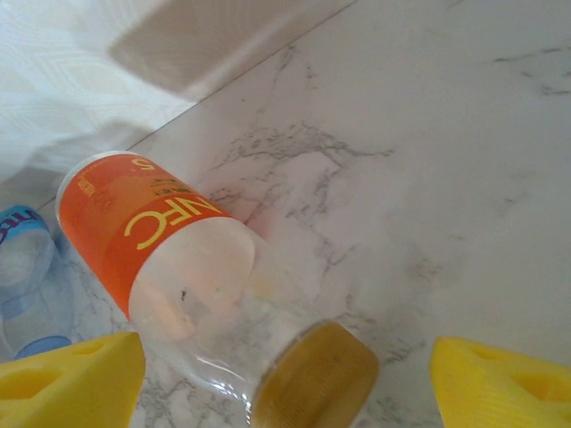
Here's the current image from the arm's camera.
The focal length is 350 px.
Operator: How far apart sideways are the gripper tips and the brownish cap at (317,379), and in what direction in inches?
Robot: Right 0.3 inches.
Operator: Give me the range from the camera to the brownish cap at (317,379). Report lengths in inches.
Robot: 3.5 inches.
